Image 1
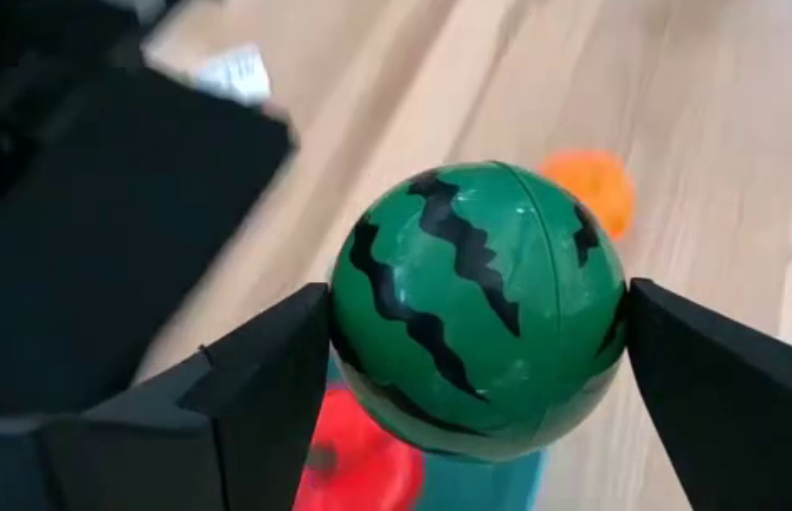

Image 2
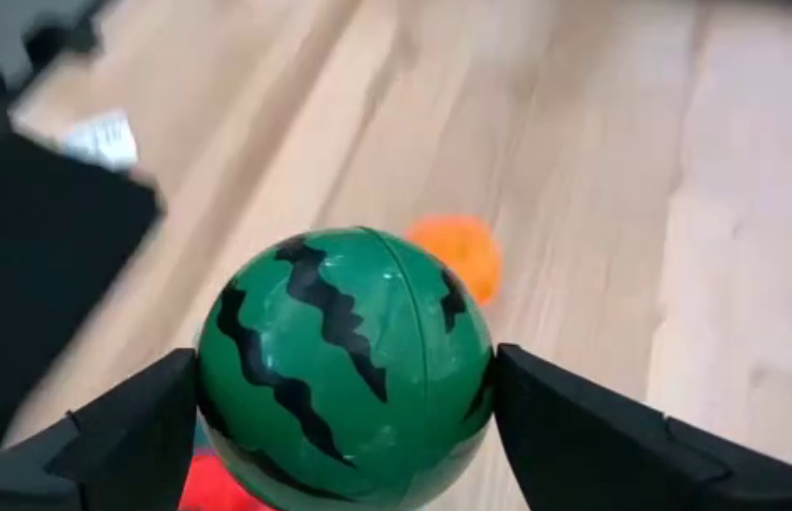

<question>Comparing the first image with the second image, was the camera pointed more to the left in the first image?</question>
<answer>Yes</answer>
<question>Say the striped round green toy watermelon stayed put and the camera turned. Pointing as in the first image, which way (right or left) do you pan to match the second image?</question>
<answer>Right</answer>
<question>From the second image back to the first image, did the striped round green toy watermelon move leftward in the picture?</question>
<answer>No</answer>
